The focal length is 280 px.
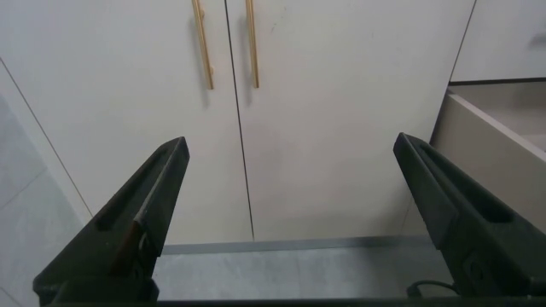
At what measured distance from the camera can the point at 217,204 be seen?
69.4 centimetres

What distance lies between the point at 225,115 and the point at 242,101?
4.5 cm

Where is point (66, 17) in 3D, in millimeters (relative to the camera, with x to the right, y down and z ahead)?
(-325, -219, 429)

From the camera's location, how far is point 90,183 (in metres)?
0.64

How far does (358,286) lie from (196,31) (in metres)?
0.78

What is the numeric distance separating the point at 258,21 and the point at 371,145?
34.3cm

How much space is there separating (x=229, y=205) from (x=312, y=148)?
0.26m

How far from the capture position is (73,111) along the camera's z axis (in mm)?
526

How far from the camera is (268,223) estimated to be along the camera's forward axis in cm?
74.6

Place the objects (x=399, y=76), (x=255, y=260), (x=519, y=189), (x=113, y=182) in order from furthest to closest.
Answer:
(x=255, y=260), (x=113, y=182), (x=399, y=76), (x=519, y=189)

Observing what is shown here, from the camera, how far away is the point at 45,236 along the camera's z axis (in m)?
0.60

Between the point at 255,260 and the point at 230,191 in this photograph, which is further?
the point at 255,260

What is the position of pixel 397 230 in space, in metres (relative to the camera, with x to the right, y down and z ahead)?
(0.350, 0.206, 0.781)

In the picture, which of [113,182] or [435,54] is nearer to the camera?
[435,54]

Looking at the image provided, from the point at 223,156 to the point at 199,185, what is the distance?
107 millimetres

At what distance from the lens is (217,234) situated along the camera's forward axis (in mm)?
767

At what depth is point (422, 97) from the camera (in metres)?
0.54

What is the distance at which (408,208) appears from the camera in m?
0.73

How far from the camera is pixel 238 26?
0.45 metres

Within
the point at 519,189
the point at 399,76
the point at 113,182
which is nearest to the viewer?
the point at 519,189

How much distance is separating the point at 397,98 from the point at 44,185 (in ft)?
2.50

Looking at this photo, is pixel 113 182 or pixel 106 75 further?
pixel 113 182

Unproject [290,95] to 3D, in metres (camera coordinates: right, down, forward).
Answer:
(0.032, -0.117, 0.527)
